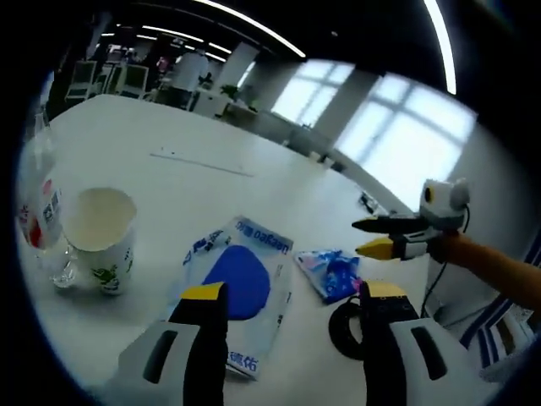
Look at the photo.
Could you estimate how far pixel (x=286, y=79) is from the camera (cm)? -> 372.9
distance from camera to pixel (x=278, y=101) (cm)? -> 396.7
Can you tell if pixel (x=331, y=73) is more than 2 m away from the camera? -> yes
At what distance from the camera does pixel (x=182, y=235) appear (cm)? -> 20.6
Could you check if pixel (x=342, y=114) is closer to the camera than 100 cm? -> no
